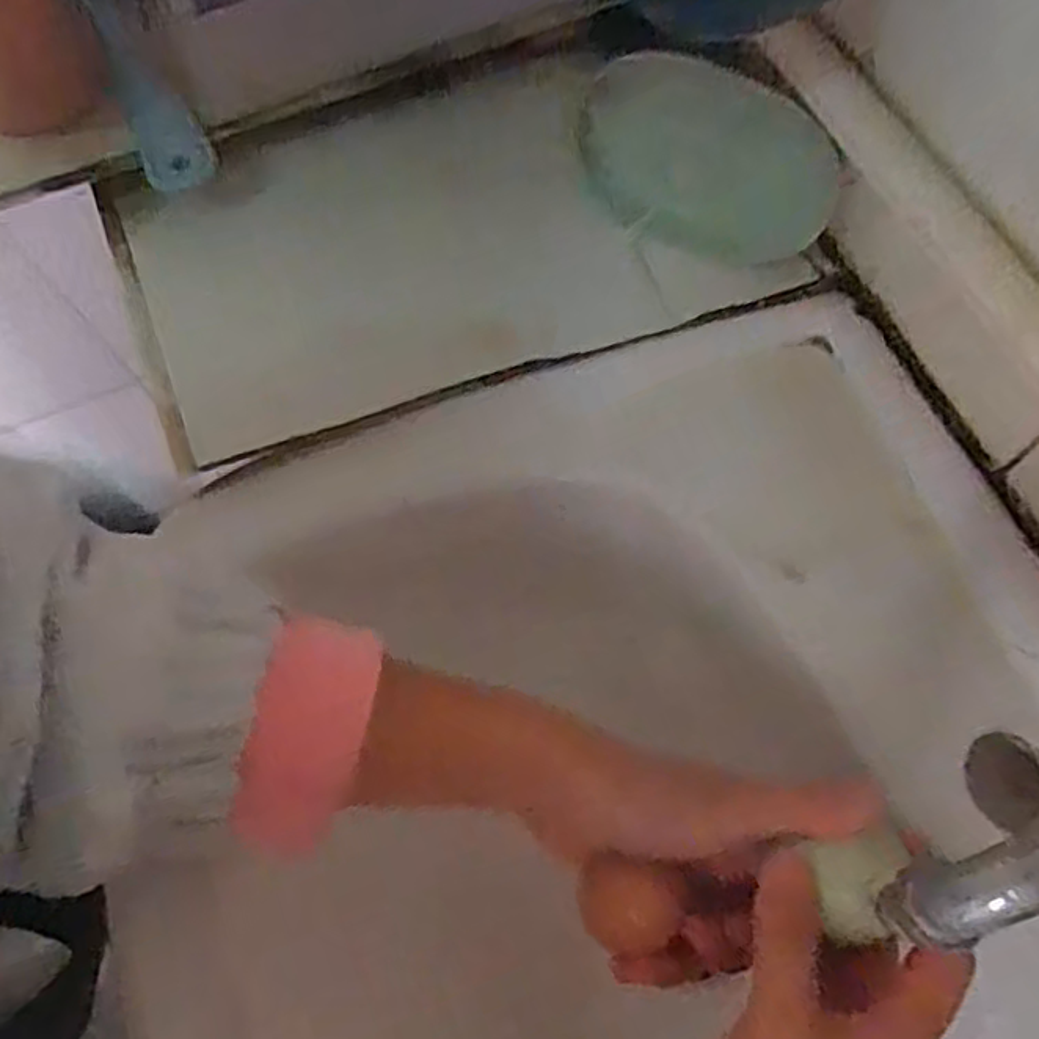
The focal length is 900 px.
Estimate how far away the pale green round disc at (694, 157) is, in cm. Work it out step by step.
Edge pixels: (580, 154), (839, 156)
Real span ≈ 11.4 cm
Span in the image = √((839 − 580)² + (156 − 154)²) = 259 px
Depth = focal length × real span ÷ span in the image = 900 × 11.4 ÷ 259 = 39.6 cm
